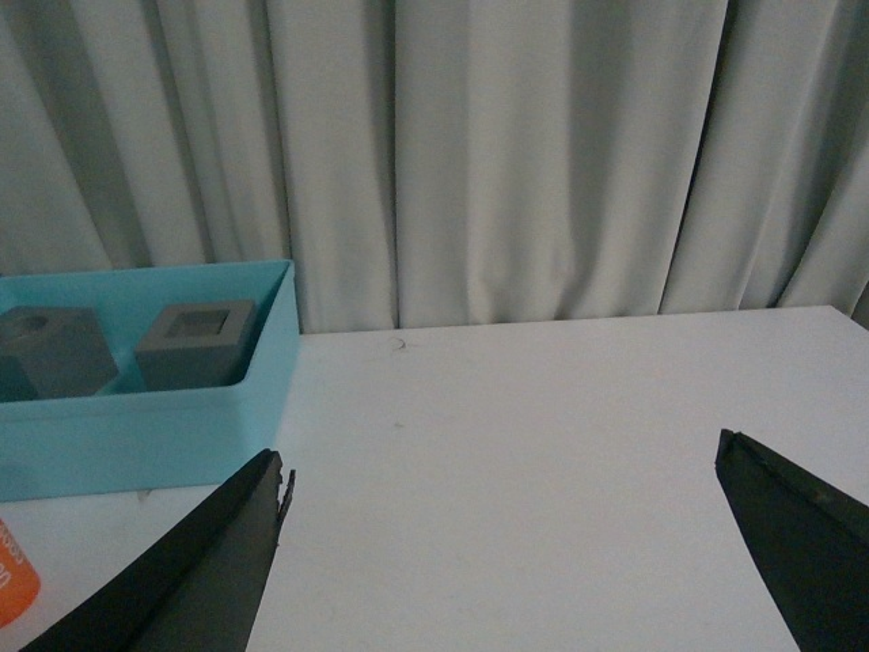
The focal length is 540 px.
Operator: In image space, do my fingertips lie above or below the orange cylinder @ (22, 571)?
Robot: Above.
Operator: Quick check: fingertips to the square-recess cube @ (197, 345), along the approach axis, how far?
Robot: About 32.9 cm.
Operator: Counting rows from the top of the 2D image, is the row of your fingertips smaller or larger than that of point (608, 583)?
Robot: Smaller.
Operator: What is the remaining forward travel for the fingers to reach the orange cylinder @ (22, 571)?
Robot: About 14.9 cm.
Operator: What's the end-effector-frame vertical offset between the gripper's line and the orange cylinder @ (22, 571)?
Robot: Down: 24.2 cm.
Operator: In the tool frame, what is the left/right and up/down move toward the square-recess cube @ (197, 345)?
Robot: Left: 21.9 cm, then down: 17.8 cm.
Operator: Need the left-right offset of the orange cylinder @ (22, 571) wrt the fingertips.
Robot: Left: 27.9 cm.
